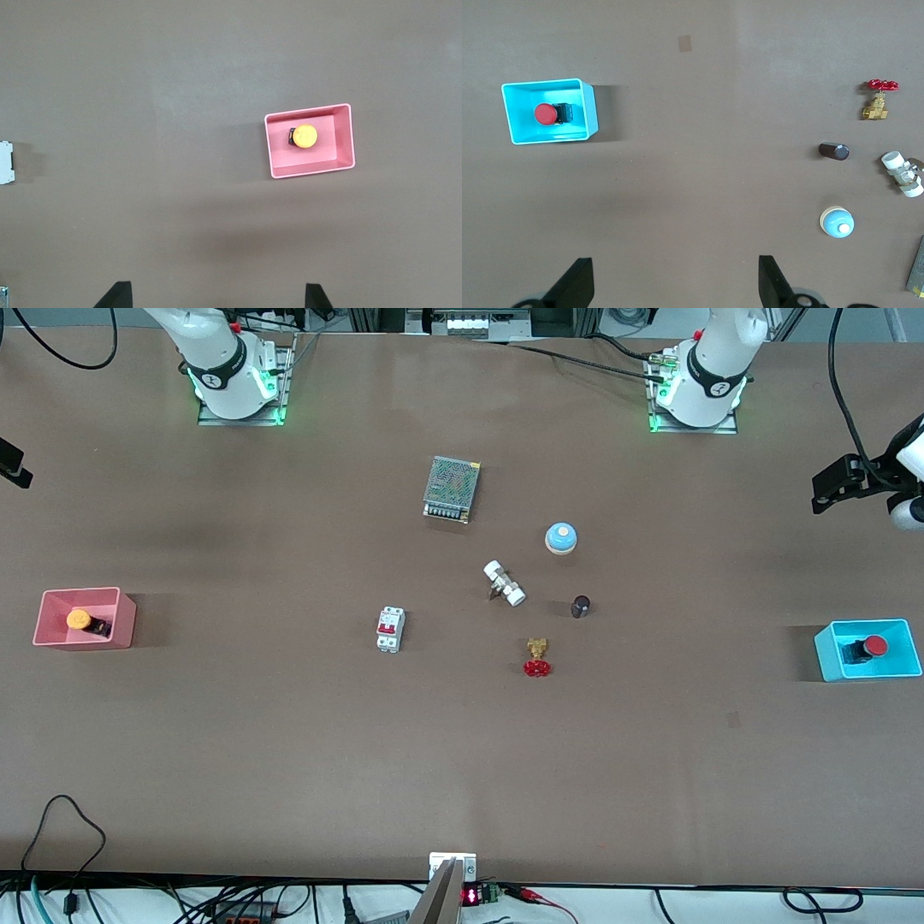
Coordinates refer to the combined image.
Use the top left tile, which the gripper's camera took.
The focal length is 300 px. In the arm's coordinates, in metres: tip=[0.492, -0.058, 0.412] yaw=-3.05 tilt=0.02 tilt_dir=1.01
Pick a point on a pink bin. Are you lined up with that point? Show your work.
Pink bin: pixel (341, 144)
Going straight down, the gripper lands at: (236, 185)
Gap right in the picture ≈ 0.197 m
Gap up in the picture ≈ 0.077 m
Picture right, in the arm's axes = (cos(yaw), sin(yaw)) = (cos(-3.05), sin(-3.05)) = (-0.996, -0.091)
Picture up, in the arm's axes = (-sin(yaw), cos(yaw)) = (0.091, -0.996)
Move = gap right × picture right + gap up × picture up = 0.197 × (-0.996, -0.091) + 0.077 × (0.091, -0.996) = (-0.189, -0.095) m
Target = tip + move = (0.492, -0.058) + (-0.189, -0.095) = (0.303, -0.153) m
Length of the move = √((-0.189)² + (-0.095)²) = 0.212 m
Lined up (within 0.02 m)? 0.212 ≥ 0.02, so no
